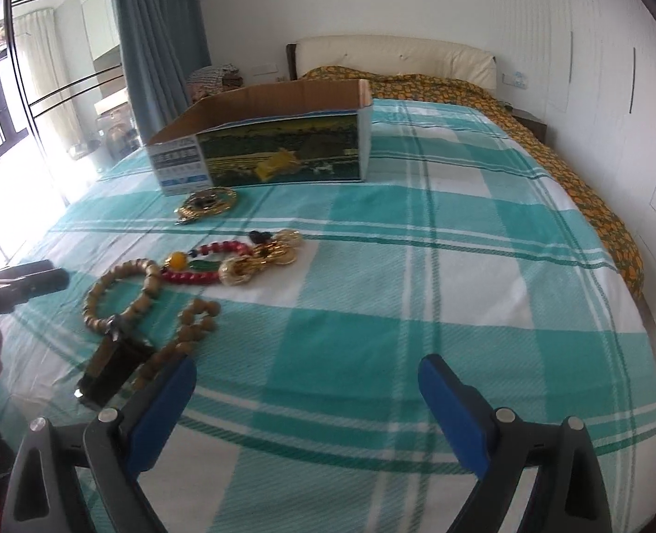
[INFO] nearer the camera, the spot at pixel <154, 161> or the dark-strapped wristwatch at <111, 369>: the dark-strapped wristwatch at <111, 369>
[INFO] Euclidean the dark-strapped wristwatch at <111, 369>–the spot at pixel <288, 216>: 8.1 in
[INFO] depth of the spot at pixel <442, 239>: 9.3 in
